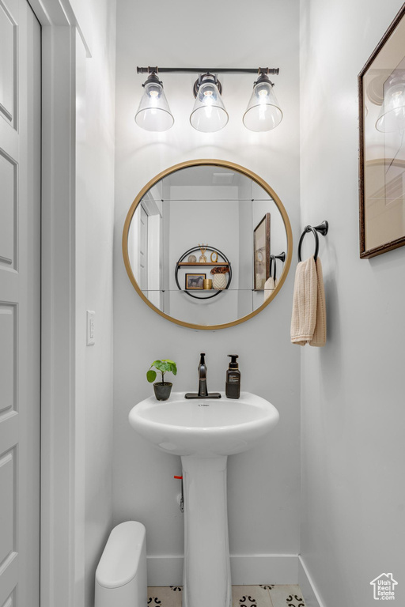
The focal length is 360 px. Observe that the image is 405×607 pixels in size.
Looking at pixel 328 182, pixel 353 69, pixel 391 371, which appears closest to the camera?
pixel 391 371

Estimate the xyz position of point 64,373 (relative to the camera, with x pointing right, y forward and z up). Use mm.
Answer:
(-397, 1036, -202)

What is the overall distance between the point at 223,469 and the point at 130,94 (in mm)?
1654

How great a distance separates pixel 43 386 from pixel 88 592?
0.73 m

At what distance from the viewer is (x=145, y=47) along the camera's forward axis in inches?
64.6

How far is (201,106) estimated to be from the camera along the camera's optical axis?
151cm

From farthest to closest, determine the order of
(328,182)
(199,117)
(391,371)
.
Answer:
(199,117) → (328,182) → (391,371)

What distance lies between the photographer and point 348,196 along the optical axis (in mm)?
1134

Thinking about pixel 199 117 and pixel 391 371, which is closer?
pixel 391 371

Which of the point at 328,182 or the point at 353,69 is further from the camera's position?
the point at 328,182

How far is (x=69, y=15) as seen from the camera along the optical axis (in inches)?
39.8

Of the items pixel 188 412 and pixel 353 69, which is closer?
pixel 353 69

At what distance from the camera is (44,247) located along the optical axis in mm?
1032

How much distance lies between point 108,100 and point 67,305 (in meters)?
1.00

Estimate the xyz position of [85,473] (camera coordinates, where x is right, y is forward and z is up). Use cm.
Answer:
(-38, 117, -56)

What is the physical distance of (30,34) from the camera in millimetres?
969

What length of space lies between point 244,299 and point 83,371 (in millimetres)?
767

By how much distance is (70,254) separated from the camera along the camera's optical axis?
104cm

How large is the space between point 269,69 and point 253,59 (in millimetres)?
131

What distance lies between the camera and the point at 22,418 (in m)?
0.94

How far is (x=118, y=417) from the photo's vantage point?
161cm

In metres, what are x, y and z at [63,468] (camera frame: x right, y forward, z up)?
(-0.40, 1.03, -0.47)

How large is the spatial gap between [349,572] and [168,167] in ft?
5.36
